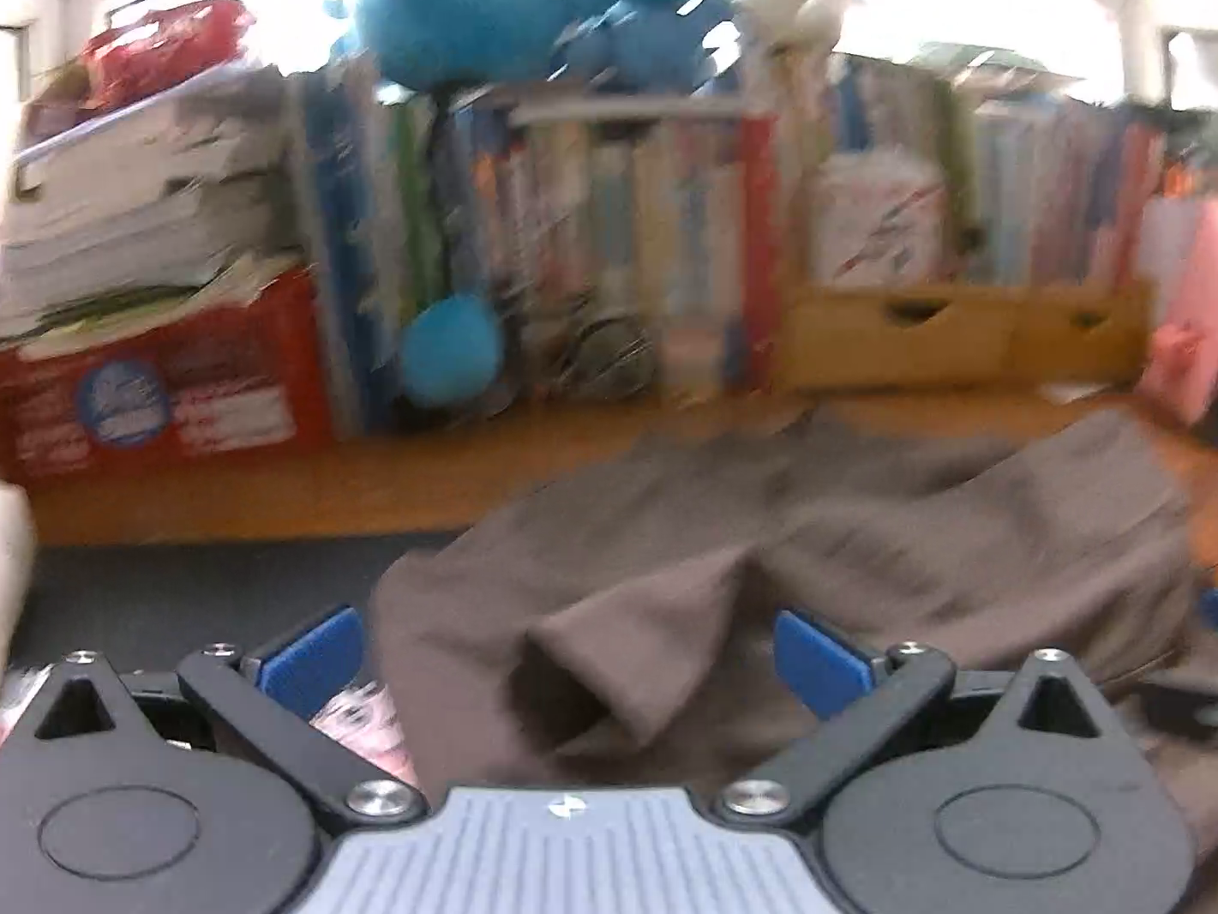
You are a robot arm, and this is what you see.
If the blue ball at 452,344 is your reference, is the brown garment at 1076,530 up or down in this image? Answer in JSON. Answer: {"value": "down"}
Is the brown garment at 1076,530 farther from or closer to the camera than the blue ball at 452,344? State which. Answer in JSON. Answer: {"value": "closer"}
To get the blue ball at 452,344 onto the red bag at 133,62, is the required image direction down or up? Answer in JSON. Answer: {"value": "up"}
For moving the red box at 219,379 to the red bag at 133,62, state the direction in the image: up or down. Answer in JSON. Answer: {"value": "up"}
